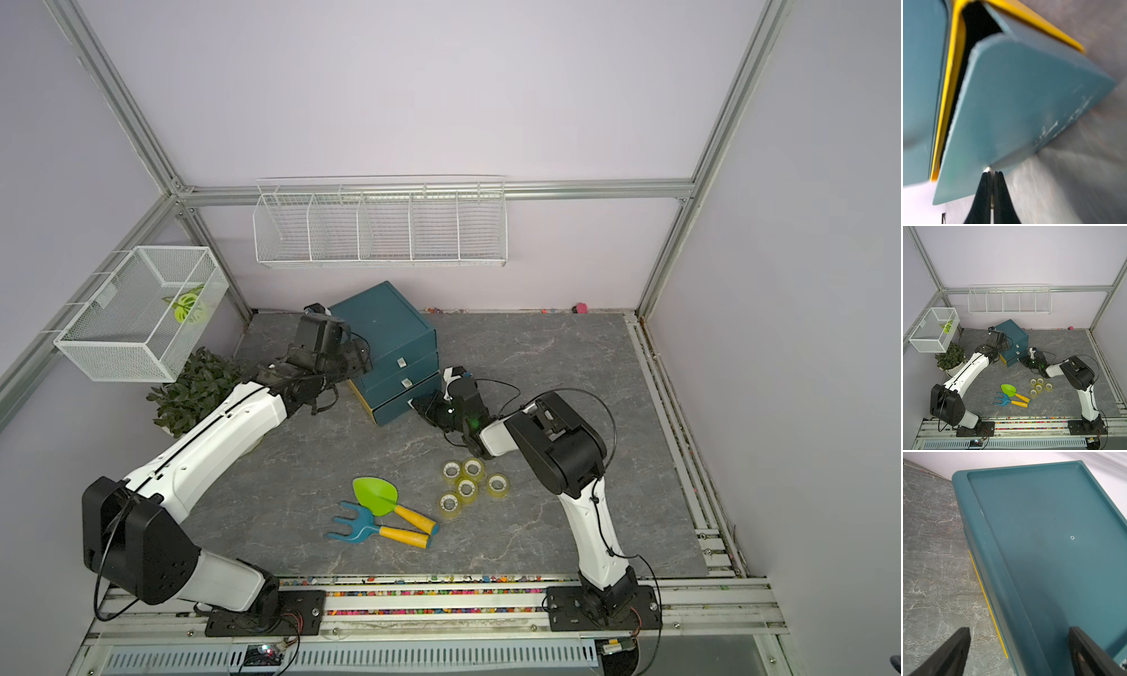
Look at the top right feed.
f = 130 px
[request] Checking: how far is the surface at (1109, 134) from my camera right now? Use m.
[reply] Relative to the camera, the surface at (1109, 134) sits at a depth of 0.074 metres.
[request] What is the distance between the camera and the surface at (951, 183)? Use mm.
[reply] The distance between the lens and the surface at (951, 183) is 94 millimetres.
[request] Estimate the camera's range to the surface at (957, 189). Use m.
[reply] In this image, the depth of the surface at (957, 189) is roughly 0.112 metres.
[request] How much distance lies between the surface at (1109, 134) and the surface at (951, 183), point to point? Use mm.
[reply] The direct distance between the surface at (1109, 134) and the surface at (951, 183) works out to 109 millimetres.
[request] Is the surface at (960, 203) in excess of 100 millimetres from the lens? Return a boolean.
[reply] True
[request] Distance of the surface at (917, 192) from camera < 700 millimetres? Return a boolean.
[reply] True
